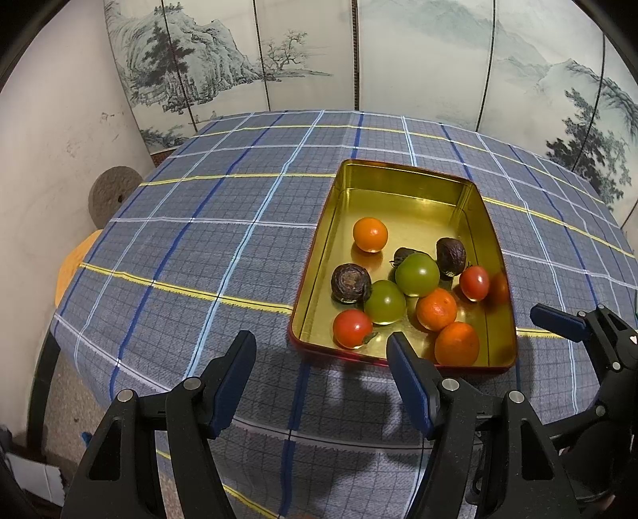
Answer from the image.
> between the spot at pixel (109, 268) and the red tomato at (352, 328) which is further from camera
The spot at pixel (109, 268)
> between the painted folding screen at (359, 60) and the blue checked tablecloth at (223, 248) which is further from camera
The painted folding screen
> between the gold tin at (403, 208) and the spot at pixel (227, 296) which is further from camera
The gold tin at (403, 208)
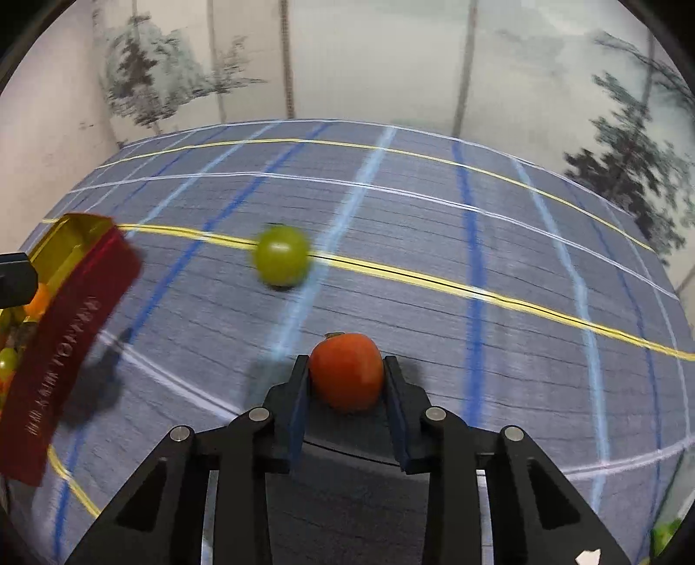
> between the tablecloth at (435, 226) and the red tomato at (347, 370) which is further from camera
The tablecloth
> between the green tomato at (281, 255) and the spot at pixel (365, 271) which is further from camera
The spot at pixel (365, 271)
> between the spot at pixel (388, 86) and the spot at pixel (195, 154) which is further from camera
The spot at pixel (388, 86)
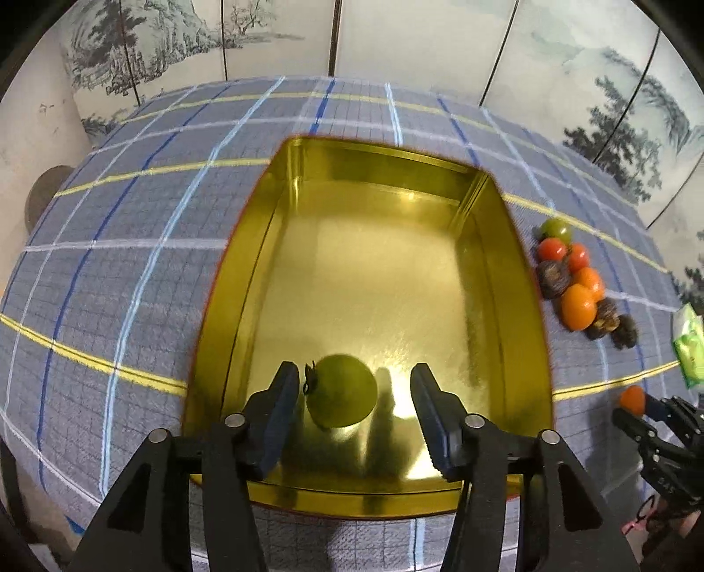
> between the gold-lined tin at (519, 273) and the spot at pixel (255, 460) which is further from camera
The gold-lined tin at (519, 273)
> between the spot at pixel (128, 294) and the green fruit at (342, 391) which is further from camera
The spot at pixel (128, 294)
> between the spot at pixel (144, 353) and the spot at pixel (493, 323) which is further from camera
The spot at pixel (493, 323)
